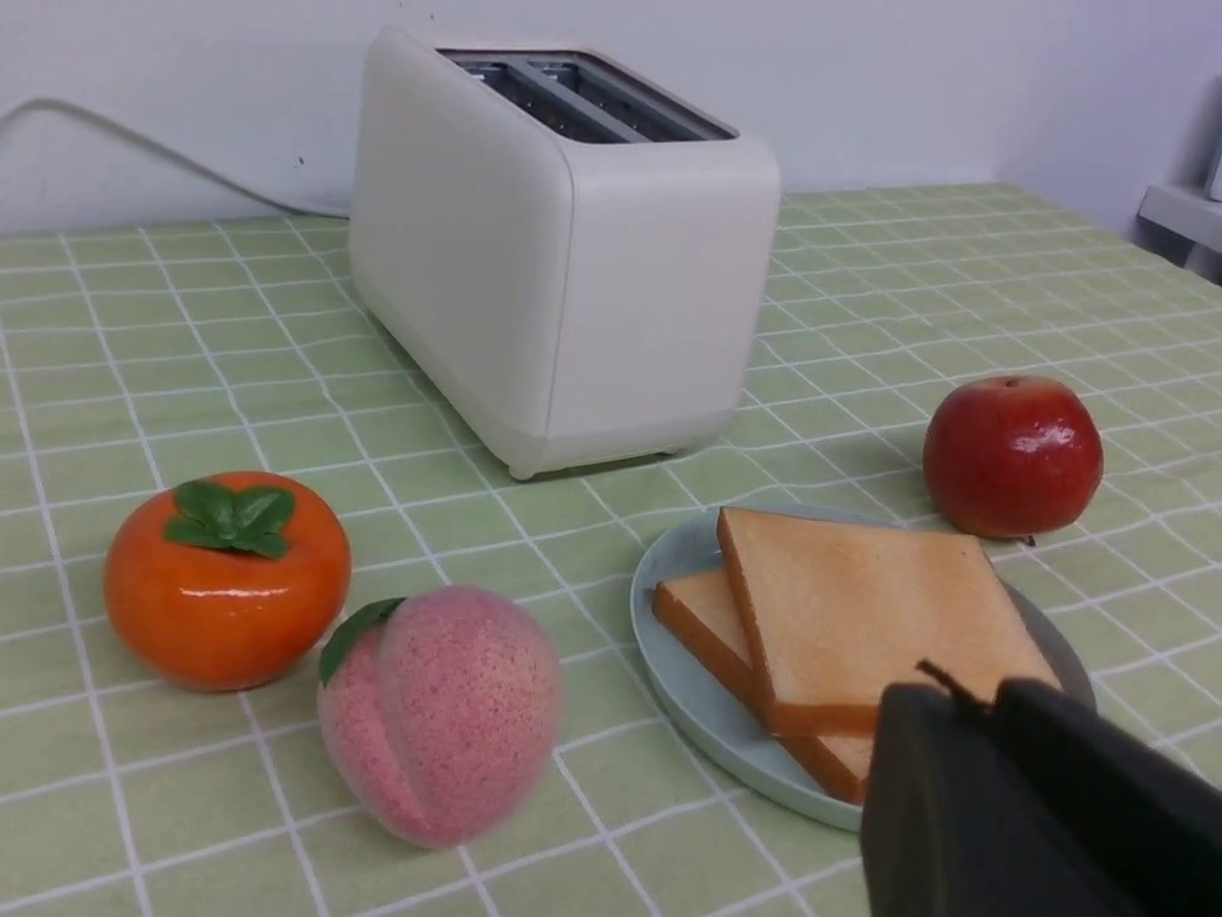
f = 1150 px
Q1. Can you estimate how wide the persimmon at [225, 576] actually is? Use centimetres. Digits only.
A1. 8.3

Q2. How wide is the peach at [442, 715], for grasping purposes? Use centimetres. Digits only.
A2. 7.2

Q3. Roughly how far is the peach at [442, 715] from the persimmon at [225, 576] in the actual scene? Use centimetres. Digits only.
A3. 9.1

